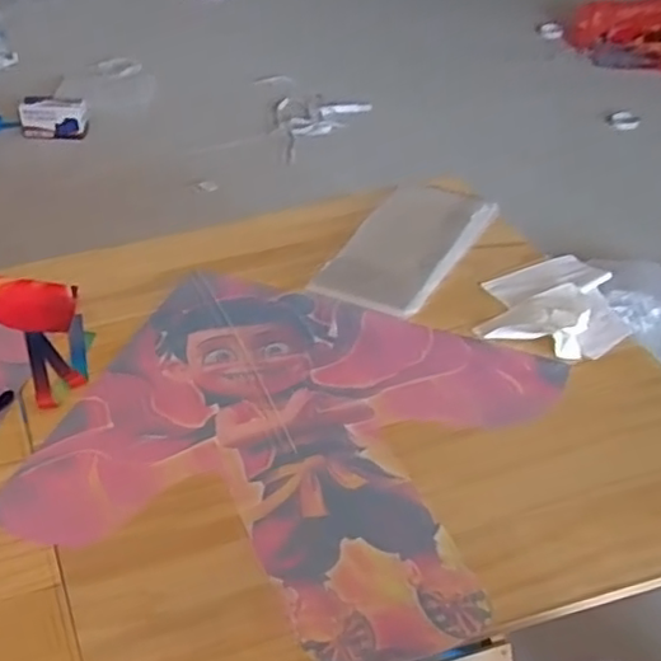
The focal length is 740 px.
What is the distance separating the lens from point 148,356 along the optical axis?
96.1 centimetres

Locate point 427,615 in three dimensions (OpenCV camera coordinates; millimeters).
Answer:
(92, 273, 709)

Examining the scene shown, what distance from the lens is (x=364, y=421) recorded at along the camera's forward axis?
35.67 inches

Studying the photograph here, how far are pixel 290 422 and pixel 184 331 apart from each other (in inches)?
8.29

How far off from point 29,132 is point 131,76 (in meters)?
0.39

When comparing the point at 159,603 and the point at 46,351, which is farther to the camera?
the point at 46,351

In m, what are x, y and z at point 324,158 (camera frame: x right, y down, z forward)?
(-0.043, -0.469, 2.312)

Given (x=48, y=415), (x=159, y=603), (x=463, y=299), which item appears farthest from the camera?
(x=463, y=299)

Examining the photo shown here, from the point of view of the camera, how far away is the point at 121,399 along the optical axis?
0.89 meters

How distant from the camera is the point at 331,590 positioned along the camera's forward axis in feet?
2.36

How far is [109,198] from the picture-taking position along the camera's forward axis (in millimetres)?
2215

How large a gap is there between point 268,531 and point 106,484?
19.4 cm

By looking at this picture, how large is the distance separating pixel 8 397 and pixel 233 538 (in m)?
0.34

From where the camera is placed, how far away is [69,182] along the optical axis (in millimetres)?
2237

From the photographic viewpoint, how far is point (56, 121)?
7.688 ft

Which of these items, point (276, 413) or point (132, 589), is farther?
point (276, 413)

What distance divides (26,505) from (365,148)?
1.75 m

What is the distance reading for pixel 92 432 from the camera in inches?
33.35

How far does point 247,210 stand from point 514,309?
1.23m

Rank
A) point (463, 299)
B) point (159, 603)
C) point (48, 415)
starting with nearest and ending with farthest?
point (159, 603) → point (48, 415) → point (463, 299)

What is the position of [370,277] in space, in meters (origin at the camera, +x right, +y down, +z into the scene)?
(0.044, -0.064, 1.081)

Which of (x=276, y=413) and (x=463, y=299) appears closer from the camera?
(x=276, y=413)

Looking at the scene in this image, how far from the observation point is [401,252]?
1.12 m
